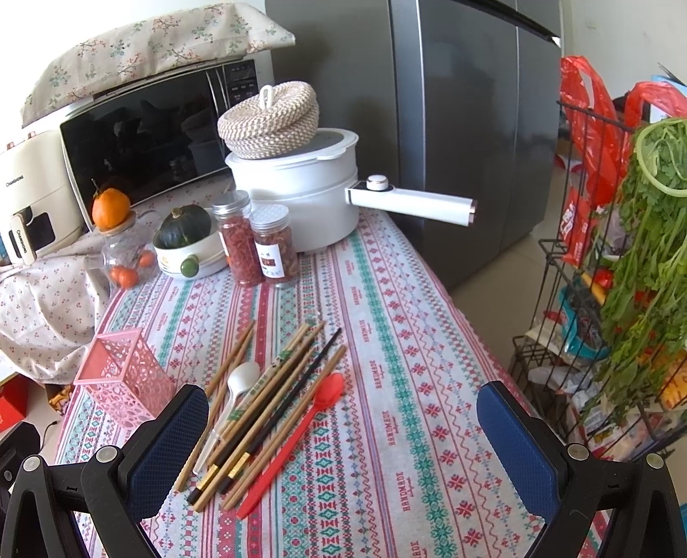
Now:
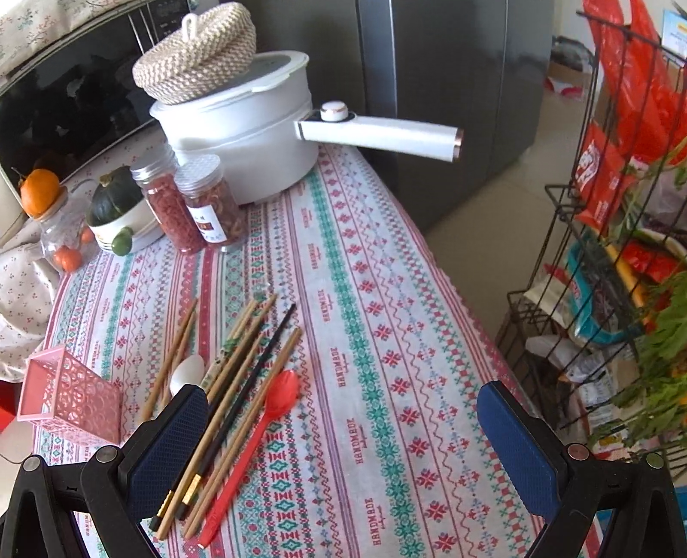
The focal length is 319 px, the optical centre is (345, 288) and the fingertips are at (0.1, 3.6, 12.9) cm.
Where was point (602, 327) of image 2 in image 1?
[585, 343]
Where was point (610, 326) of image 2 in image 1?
[595, 344]
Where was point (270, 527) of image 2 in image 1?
[310, 498]
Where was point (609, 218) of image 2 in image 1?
[583, 254]
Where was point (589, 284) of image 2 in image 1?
[574, 311]
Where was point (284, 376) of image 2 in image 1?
[331, 379]
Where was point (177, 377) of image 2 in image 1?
[234, 377]
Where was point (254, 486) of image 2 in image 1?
[299, 463]
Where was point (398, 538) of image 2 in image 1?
[424, 504]
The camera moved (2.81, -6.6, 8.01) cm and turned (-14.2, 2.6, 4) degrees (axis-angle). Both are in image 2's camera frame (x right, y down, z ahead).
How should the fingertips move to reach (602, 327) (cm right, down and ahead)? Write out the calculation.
Match in image 1: (585, 343)
Lens distortion: significant, but it mostly cancels in the depth
With the camera's turn undone = (585, 343) rotated by (14.2, -2.6, -4) degrees = (562, 247)
Disparity in y = 247 − 327 = -80 px
Pixels from centre = 247 − 288 = -41 px
Depth = (focal length × move down − pixels from centre × move ahead) ÷ disparity = (319 × (-6.6) − (-41) × 8.01) ÷ (-80) = (-2105.4 − (-328.41)) ÷ (-80) = -1776.99 ÷ (-80) = 22.2 cm
Right of the camera ≈ 23.7 cm
Down from the camera ≈ 3.6 cm
Offset = (right, down, depth) − fingertips = (23.7, 3.6, 22.2) − (0.1, 3.6, 12.9) = (23.6, 0.0, 9.3) cm
Between the fingers? no
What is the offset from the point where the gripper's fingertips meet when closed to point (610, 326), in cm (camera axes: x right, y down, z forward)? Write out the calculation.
Match in image 1: (595, 344)
Lens distortion: significant, but it mostly cancels in the depth
With the camera's turn undone = (595, 344) rotated by (14.2, -2.6, -4) degrees = (572, 247)
Disparity in y = 247 − 326 = -79 px
Pixels from centre = 247 − 288 = -41 px
Depth = (focal length × move down − pixels from centre × move ahead) ÷ disparity = (319 × (-6.6) − (-41) × 8.01) ÷ (-79) = (-2105.4 − (-328.41)) ÷ (-79) = -1776.99 ÷ (-79) = 22.5 cm
Right of the camera ≈ 25.4 cm
Down from the camera ≈ 3.6 cm
Offset = (right, down, depth) − fingertips = (25.4, 3.6, 22.5) − (0.1, 3.6, 12.9) = (25.3, 0.0, 9.6) cm
Between the fingers? no
